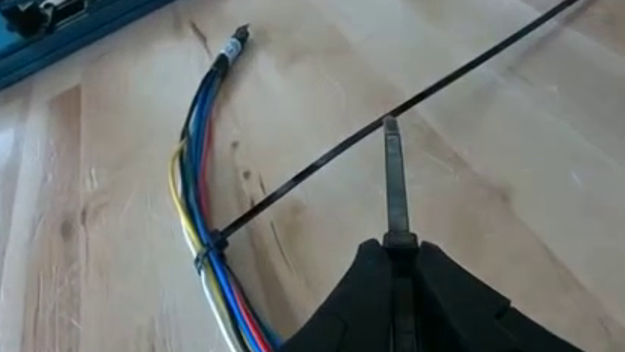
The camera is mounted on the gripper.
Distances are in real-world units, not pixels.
How far do you reckon pixel x=476, y=85 is from pixel x=621, y=319? Roughly is fine. approx. 13 centimetres
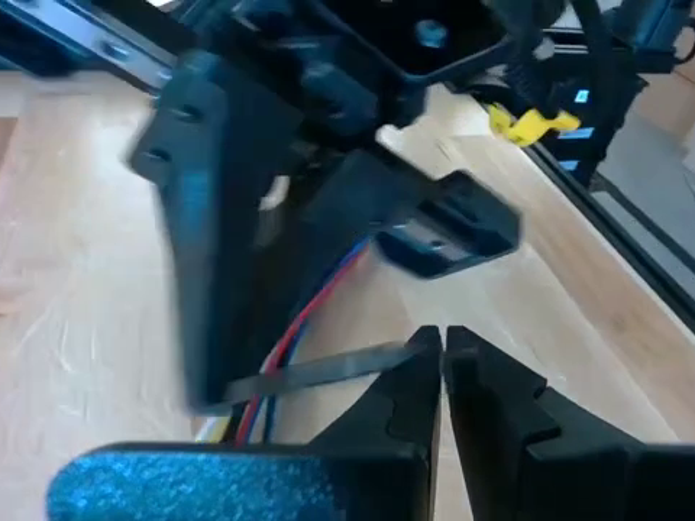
How far do you reckon pixel x=47, y=481 is from pixel x=271, y=319? Roughly is fine. approx. 10 centimetres
